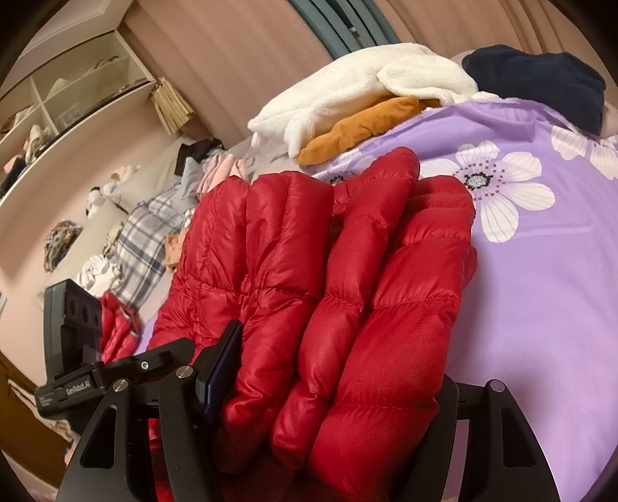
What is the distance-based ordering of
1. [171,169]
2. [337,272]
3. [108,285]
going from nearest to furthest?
[337,272]
[108,285]
[171,169]

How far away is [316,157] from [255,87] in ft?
3.43

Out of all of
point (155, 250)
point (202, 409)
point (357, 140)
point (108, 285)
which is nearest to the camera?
point (202, 409)

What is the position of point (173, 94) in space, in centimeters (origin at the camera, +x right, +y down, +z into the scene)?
(-86.4, -107.9, 102.7)

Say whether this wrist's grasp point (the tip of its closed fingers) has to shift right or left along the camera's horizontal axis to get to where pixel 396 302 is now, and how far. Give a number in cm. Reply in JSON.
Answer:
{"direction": "right", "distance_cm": 3.0}

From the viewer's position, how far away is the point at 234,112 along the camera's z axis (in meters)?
1.23

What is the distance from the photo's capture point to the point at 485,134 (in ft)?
0.90

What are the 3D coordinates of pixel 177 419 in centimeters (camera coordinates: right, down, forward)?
(-3.9, 4.7, 5.0)

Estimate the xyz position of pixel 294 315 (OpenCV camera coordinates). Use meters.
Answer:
(-0.006, 0.020, 0.089)

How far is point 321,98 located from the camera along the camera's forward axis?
41.5 cm

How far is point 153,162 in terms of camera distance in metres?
1.12

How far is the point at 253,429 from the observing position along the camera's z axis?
0.07 meters

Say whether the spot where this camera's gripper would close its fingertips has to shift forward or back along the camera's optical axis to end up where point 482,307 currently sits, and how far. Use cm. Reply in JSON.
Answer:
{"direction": "forward", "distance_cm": 3.3}

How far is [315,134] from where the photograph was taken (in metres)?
0.46

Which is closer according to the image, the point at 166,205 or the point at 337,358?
the point at 337,358

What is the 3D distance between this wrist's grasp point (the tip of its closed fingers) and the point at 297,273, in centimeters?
5.1

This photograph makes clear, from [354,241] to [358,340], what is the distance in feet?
0.12

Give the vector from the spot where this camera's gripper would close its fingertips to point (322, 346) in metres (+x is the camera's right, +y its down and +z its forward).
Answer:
(0.004, -0.008, -0.051)

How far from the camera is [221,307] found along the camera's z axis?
0.377 ft

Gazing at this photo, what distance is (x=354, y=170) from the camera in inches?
17.57

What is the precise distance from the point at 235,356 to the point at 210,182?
0.70m

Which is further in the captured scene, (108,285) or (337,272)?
(108,285)

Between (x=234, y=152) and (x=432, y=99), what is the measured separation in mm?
1097

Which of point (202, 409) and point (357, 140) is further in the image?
point (357, 140)

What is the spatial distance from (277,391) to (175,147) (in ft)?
5.39

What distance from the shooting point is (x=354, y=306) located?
83 millimetres
